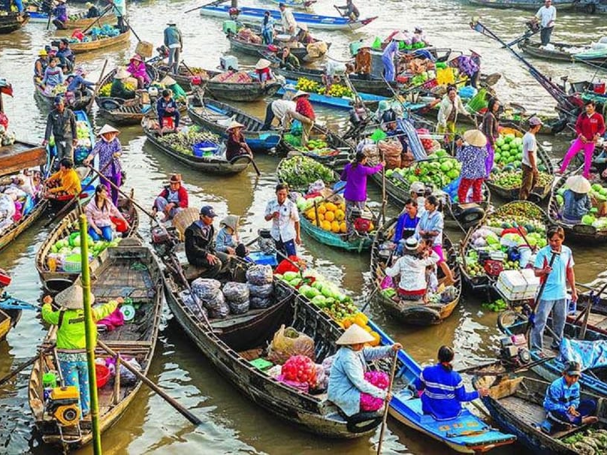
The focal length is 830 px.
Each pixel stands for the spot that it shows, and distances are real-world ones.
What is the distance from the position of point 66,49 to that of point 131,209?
10505 mm

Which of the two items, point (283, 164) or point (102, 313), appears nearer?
point (102, 313)

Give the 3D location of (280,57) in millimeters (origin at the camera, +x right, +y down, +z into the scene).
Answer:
(-718, -5332, 26074)

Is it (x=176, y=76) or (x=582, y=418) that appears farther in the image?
(x=176, y=76)

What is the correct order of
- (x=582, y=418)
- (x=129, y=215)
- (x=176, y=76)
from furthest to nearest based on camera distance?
(x=176, y=76), (x=129, y=215), (x=582, y=418)

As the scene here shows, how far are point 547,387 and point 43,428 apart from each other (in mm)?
5628

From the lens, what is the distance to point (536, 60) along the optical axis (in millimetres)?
27768

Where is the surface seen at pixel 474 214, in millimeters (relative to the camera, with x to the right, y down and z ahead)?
(3005, -231, 14652)

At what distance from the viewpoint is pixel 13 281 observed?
13.7 m

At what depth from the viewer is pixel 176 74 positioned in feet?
78.8

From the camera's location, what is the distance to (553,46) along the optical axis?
27975mm

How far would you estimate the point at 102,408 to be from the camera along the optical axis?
9486mm

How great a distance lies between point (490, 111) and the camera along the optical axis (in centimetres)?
1607

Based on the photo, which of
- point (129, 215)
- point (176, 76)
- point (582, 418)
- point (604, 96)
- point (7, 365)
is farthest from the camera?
point (176, 76)

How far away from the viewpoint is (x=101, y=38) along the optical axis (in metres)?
30.0

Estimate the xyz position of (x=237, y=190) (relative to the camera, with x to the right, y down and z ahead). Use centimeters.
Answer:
(-141, -79, 1765)

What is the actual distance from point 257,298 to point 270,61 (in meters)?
14.4

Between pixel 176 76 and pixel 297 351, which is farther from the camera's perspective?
pixel 176 76

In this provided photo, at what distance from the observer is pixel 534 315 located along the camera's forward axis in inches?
414

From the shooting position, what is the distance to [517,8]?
1485 inches

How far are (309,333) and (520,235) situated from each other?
445 cm

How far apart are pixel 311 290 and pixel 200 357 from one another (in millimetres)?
1794

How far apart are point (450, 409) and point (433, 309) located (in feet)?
8.87
